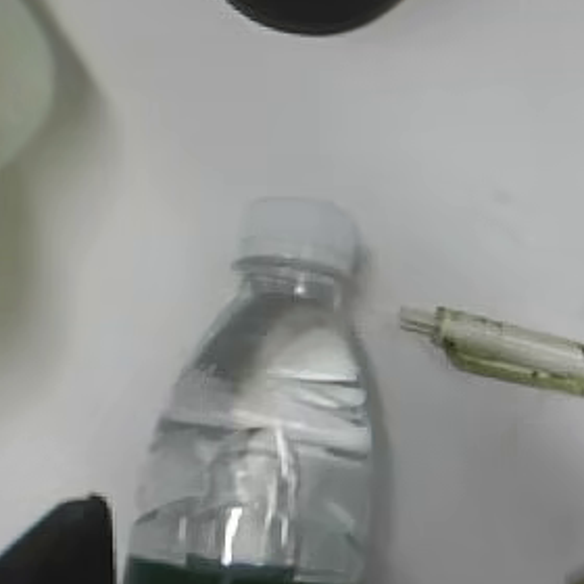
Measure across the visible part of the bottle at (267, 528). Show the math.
Physical size ≈ 5.5 cm
Endpoints: (142, 509), (365, 544)
Size in pixels = √((365 - 142)² + (544 - 509)²) = 226 px
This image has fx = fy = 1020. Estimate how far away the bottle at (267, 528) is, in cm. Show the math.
Depth = focal length · physical size / size in pixels = 1020 · 5.5 / 226 = 24.8 cm
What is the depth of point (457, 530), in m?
0.291
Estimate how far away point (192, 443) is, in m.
0.246
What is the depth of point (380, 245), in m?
0.306
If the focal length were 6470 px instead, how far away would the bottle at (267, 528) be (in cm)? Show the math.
Depth = focal length · physical size / size in pixels = 6470 · 5.5 / 226 = 157.5 cm
